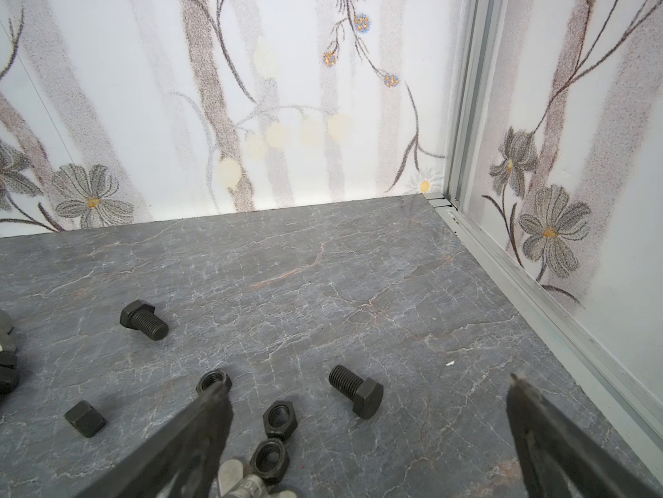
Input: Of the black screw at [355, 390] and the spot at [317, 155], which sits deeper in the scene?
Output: Looks like the spot at [317, 155].
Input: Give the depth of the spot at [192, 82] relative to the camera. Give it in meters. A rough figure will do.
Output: 0.42 meters or so.
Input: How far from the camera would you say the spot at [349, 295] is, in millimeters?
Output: 305 millimeters or so.
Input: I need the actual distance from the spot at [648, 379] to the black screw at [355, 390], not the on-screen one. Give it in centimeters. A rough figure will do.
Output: My estimate is 28 centimeters.
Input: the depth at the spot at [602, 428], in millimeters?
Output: Roughly 177 millimeters.
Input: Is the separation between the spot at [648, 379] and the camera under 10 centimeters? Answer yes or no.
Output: no
